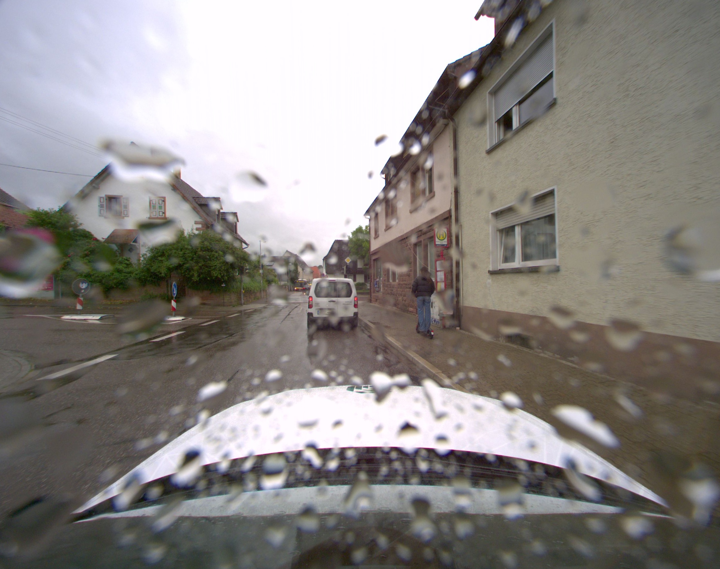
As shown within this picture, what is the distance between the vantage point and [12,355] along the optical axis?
239 inches

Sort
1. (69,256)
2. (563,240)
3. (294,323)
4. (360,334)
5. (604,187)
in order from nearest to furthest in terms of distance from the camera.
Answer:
(604,187), (563,240), (360,334), (294,323), (69,256)

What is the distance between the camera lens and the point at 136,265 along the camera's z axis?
56.9ft

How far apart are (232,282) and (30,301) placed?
1112 centimetres

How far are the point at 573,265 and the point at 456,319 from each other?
373 cm

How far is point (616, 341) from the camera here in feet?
12.6

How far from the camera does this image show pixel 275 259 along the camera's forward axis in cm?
7470

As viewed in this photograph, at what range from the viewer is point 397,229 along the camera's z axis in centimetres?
1352

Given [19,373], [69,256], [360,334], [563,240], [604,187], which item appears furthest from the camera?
[69,256]

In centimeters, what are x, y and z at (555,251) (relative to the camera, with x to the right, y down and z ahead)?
(337, -55, 476)

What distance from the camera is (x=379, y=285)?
1857 centimetres

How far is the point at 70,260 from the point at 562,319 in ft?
82.8

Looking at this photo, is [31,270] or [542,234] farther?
[31,270]

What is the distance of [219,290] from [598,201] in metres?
20.7

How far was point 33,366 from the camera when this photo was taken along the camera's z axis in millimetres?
5473

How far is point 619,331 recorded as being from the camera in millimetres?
3814

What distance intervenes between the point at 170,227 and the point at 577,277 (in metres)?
24.2

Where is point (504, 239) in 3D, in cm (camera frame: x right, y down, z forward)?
(336, -103, 648)

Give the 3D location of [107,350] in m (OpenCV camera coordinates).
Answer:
(-6.44, 1.66, 6.75)

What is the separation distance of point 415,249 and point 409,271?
1.06m

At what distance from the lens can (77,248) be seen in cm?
1762

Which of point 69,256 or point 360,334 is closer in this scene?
point 360,334

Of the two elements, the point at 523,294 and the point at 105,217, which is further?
the point at 105,217
